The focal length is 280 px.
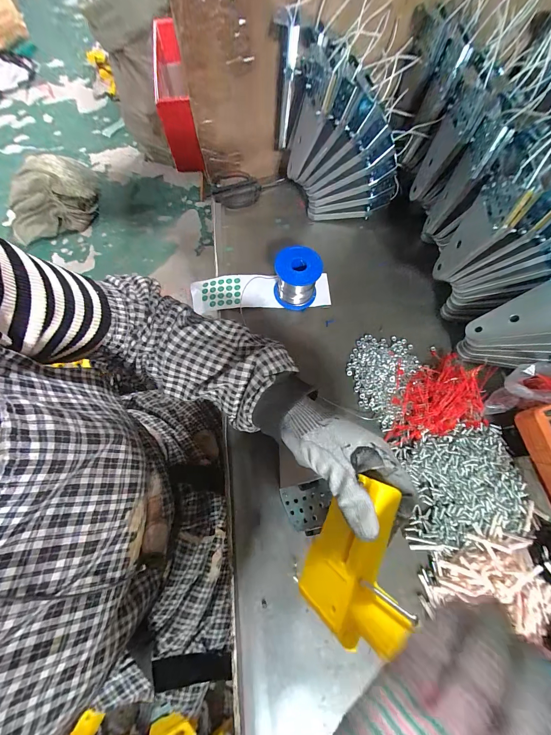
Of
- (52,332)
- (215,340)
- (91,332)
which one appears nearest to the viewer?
(52,332)

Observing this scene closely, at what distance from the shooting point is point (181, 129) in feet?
1.578

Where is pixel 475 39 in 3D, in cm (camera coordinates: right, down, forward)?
(21.9, -35.9, 30.7)

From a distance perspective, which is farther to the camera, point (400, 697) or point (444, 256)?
point (444, 256)

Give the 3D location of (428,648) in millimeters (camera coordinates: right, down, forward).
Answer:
(79, 145, 145)

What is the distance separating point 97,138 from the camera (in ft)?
6.440

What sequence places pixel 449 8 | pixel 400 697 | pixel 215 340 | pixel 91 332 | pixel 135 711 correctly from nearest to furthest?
pixel 400 697 → pixel 91 332 → pixel 215 340 → pixel 449 8 → pixel 135 711

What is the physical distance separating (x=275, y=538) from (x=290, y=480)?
6.9 cm

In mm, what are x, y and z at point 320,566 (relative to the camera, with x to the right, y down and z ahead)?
(35, 155, 217)

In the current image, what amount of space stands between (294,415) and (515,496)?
303mm

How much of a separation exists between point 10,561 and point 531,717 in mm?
261

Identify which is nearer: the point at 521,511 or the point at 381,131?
the point at 521,511

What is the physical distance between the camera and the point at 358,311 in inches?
16.76

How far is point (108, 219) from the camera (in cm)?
164.6

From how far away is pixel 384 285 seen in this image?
462mm

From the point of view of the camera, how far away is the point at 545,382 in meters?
0.330

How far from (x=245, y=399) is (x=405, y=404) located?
22.7 cm

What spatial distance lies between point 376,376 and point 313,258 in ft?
0.601

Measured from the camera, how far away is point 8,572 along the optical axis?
15.5cm

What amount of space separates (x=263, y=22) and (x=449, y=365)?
48.5 centimetres

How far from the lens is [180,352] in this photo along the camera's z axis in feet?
0.961

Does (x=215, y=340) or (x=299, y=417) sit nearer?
(x=299, y=417)

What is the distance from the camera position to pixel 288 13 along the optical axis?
1.066 feet
